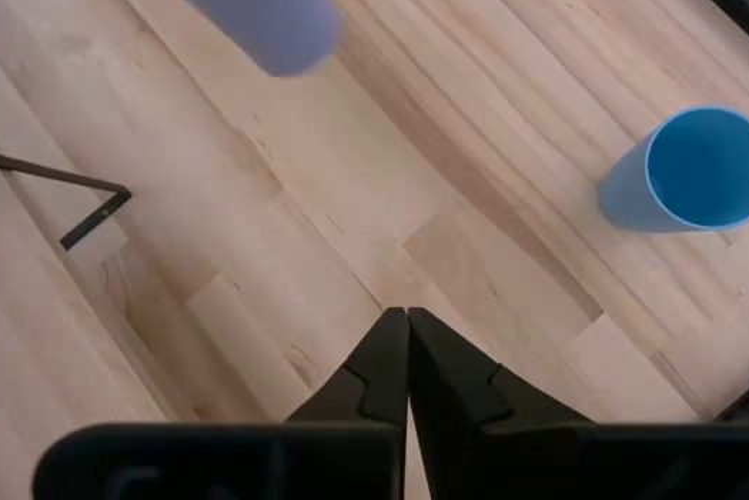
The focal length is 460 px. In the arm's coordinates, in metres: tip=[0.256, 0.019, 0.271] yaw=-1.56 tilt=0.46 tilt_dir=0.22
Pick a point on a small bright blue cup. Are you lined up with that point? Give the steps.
Small bright blue cup: pixel (692, 180)
Going straight down, the gripper lands at: (414, 300)
Gap right in the image ≈ 0.215 m
Gap up in the image ≈ 0.093 m
Image right, in the arm's axes = (cos(yaw), sin(yaw)) = (cos(-1.56), sin(-1.56)) = (0.011, -1.000)
Image up, in the arm's axes = (-sin(yaw), cos(yaw)) = (1.000, 0.011)
Move = gap right * image right + gap up * image up = 0.215 * (0.011, -1.000) + 0.093 * (1.000, 0.011) = (0.095, -0.214) m
Target = tip + move = (0.256, 0.019) + (0.095, -0.214) = (0.351, -0.195) m
Distance to move = sqrt(0.095^2 + (-0.214)^2) = 0.234 m
Lined up (within 0.02 m)? 0.234 >= 0.02, so no
